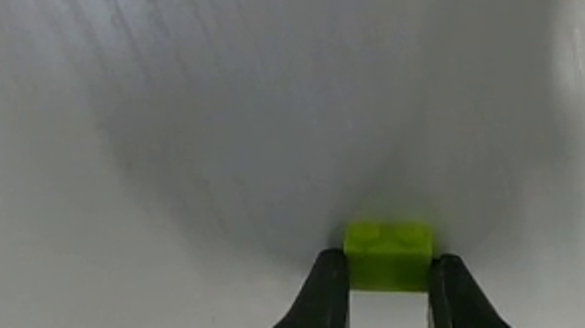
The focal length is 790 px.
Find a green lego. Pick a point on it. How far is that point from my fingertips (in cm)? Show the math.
Where the fingertips would meet: pixel (391, 267), depth ~ 14.9 cm
Green lego: pixel (388, 244), depth ~ 14.0 cm
Forward = object depth - fingertip depth = 14.0 - 14.9 = -0.9 cm
Right of the fingertips ~ 0.0 cm
Down from the fingertips ~ -0.5 cm
Distance = sqrt(forward**2 + right**2 + down**2) = sqrt((-0.9)**2 + 0.0**2 + (-0.5)**2) = 1.0 cm
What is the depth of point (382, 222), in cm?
14.2
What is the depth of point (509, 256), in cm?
14.6
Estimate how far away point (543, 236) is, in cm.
14.4
